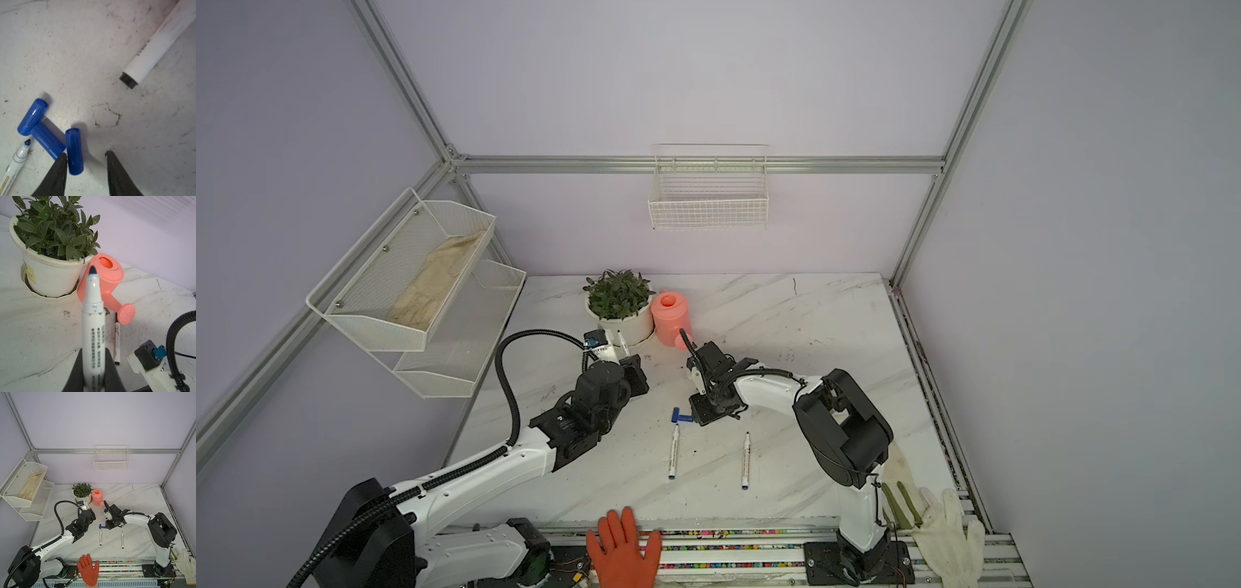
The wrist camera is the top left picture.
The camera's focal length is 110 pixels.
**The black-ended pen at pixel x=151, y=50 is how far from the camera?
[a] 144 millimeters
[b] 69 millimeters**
b

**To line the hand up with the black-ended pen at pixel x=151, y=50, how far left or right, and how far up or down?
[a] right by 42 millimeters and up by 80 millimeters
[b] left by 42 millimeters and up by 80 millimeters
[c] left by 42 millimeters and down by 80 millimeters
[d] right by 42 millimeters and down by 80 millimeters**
a

